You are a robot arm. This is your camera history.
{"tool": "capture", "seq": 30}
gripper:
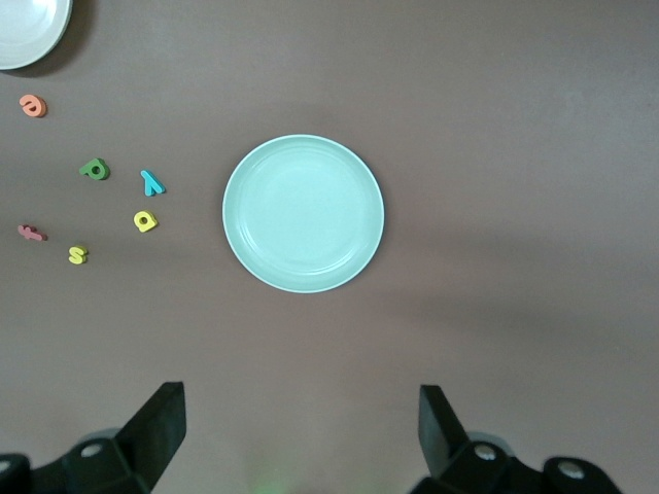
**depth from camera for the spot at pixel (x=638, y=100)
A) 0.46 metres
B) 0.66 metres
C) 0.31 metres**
A

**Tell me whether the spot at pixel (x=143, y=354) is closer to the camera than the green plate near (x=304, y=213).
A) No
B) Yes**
A

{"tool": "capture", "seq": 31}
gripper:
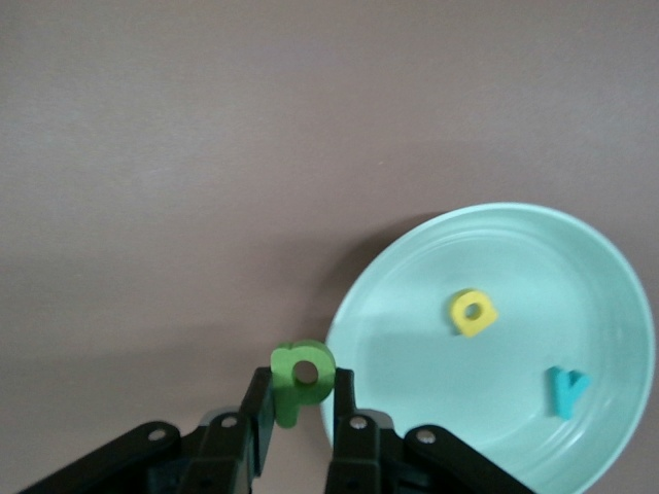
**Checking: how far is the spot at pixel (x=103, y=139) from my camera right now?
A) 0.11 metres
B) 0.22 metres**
B

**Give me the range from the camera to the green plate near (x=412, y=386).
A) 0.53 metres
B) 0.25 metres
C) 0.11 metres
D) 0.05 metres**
B

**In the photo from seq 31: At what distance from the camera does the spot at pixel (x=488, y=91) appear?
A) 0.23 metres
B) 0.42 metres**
A

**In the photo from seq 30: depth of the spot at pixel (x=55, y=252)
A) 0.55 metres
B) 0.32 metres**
A

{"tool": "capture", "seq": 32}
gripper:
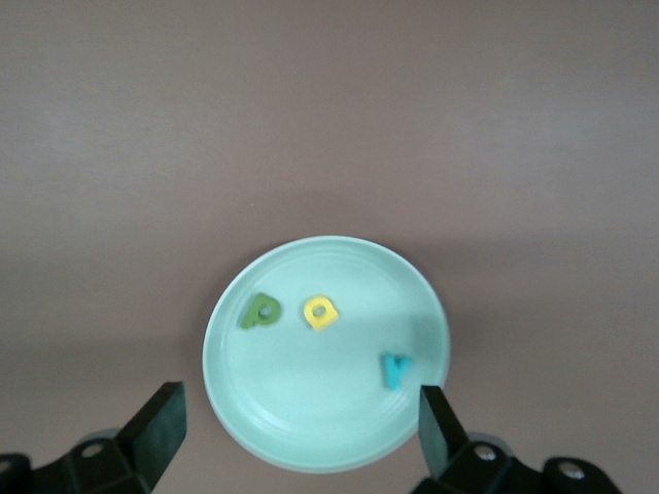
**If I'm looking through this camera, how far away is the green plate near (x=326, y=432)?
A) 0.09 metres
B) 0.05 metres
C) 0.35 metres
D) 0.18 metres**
C

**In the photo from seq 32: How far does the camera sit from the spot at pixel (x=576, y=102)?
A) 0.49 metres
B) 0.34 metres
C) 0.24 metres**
B

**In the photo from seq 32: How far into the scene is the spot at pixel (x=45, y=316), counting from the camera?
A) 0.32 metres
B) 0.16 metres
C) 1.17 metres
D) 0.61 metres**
A

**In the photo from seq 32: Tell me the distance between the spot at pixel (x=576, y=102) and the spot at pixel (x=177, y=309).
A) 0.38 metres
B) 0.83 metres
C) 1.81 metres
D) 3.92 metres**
A

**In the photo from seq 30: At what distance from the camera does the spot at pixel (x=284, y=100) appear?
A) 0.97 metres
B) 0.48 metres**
B

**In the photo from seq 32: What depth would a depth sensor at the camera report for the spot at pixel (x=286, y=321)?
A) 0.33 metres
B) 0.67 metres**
A

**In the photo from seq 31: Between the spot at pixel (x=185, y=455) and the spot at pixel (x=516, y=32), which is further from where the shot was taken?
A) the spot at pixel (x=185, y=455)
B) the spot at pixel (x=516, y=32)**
B

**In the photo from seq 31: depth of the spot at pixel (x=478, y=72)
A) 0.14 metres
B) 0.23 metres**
B

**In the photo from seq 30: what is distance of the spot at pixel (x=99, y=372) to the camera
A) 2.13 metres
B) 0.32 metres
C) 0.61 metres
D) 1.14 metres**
C

